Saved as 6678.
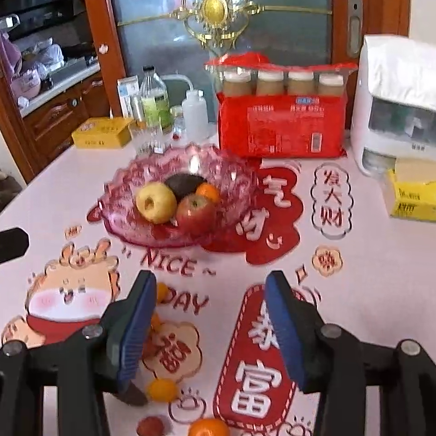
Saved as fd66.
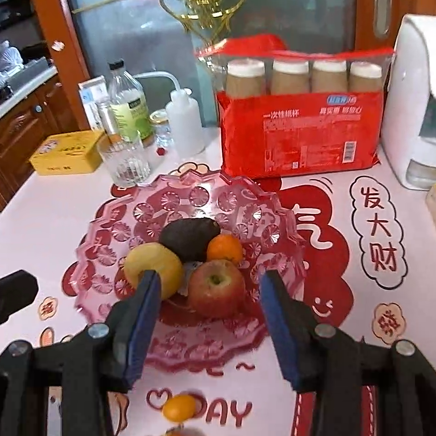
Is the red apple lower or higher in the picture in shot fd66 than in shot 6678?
Lower.
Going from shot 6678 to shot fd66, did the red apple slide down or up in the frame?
Down.
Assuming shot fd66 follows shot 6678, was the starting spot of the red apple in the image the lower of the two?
No.
